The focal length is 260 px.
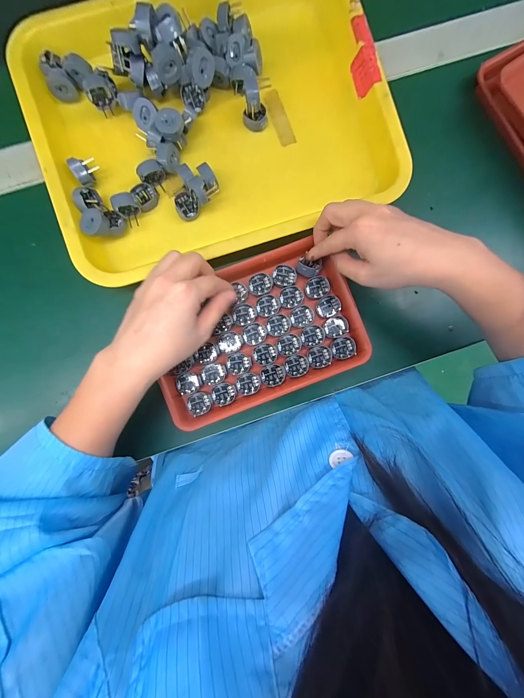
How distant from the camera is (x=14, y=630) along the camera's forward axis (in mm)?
156

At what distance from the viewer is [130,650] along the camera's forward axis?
14.6 cm

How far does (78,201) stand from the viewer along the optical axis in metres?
0.280

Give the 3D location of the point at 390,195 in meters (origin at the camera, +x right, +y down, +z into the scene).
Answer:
(0.147, -0.177, 0.300)

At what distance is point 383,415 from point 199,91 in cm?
40.5

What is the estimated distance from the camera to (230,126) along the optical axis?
31.1 centimetres

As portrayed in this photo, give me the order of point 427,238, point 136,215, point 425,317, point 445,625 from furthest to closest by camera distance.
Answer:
1. point 425,317
2. point 136,215
3. point 427,238
4. point 445,625

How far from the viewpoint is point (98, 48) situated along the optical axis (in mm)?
303

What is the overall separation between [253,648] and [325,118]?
0.477 metres

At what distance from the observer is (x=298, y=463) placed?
221mm

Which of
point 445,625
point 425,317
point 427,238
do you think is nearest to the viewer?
point 445,625

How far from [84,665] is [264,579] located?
0.330 ft

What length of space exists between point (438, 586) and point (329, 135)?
428 millimetres

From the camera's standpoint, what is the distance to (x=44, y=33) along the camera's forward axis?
281 mm

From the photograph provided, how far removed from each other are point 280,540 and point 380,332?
0.924 feet

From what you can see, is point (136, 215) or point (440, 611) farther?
point (136, 215)

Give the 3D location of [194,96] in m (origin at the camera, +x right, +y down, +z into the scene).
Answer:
(-0.077, -0.288, 0.298)

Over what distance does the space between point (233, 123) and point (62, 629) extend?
1.538 ft

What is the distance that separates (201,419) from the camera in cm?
29.5

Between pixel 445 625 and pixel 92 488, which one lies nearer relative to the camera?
pixel 445 625

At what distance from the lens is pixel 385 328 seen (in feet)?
1.184

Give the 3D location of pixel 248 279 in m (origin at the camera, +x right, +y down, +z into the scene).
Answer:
(-0.016, -0.082, 0.307)

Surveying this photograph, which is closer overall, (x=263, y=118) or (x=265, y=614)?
(x=265, y=614)
